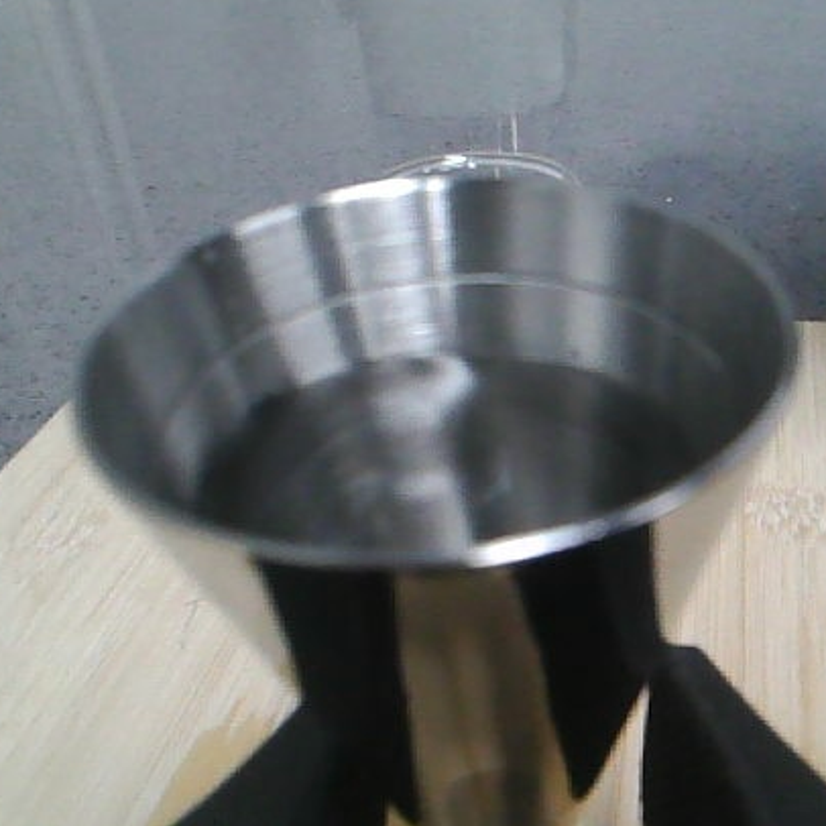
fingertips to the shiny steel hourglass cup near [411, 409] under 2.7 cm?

Nope.

